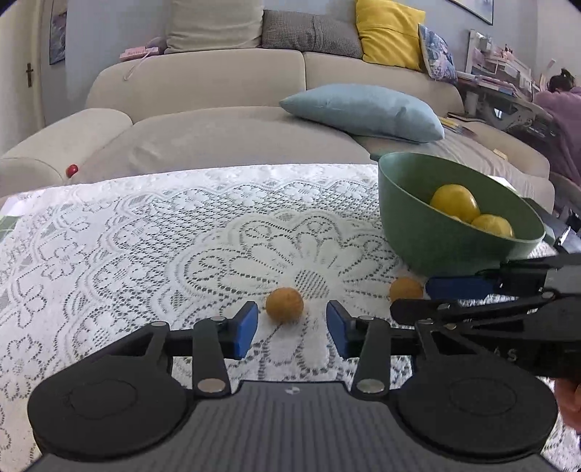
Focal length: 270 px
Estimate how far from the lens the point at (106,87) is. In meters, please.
Depth: 0.818 m.

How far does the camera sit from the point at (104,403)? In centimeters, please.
4.4 cm.

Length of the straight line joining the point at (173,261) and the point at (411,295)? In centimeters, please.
I get 21.3 cm.

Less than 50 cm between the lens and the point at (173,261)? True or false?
true

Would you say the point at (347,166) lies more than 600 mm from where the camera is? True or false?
false

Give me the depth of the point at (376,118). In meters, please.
0.632 m or so.

